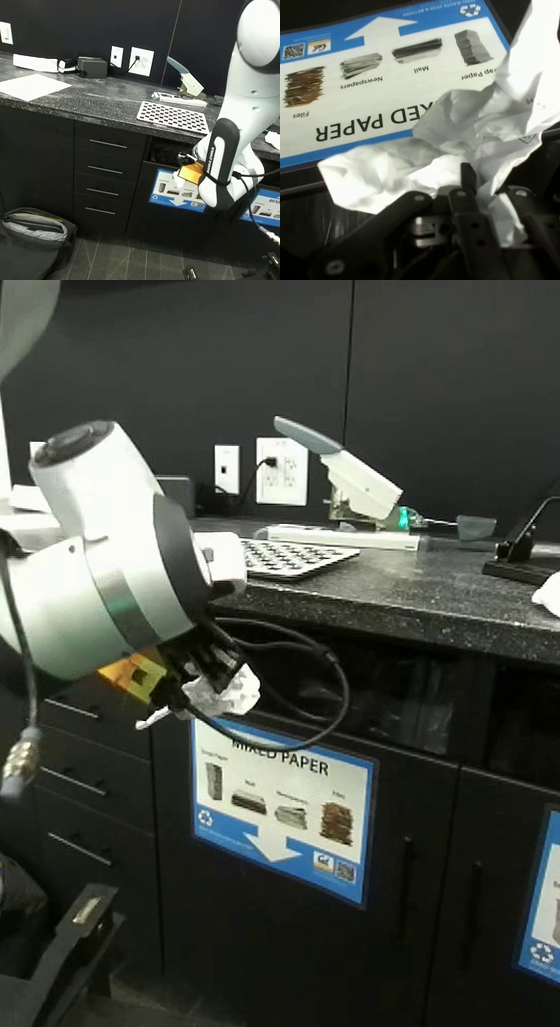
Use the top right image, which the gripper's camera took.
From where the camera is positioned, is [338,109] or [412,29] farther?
[412,29]

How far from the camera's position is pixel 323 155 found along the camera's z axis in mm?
270

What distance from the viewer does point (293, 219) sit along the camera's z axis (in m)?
0.422

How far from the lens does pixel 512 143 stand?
14.6 cm

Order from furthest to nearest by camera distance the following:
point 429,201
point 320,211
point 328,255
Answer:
1. point 320,211
2. point 429,201
3. point 328,255

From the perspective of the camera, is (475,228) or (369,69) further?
(369,69)

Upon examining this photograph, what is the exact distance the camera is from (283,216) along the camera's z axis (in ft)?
1.301

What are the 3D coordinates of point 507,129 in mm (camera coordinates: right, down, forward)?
(45, -5, 145)

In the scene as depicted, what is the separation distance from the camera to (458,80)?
302mm

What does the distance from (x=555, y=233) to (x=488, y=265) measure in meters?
0.030

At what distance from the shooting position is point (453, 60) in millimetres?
321

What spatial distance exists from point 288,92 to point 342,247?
28.1 cm

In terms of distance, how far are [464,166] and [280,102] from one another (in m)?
0.250

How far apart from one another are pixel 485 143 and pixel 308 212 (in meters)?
0.401

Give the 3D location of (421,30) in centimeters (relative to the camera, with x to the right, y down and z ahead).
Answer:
(0.2, -13.8, 36.1)

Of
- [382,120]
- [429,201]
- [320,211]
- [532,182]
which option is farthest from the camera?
[320,211]

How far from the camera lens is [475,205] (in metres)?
0.119

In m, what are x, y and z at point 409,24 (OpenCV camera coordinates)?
(-0.014, -0.152, 0.374)

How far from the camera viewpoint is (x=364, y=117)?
290 millimetres

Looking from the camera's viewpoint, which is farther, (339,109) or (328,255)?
(339,109)

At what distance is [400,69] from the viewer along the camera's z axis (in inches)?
12.75

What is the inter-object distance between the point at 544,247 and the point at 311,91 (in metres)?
0.299

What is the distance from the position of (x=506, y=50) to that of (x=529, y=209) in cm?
24.8
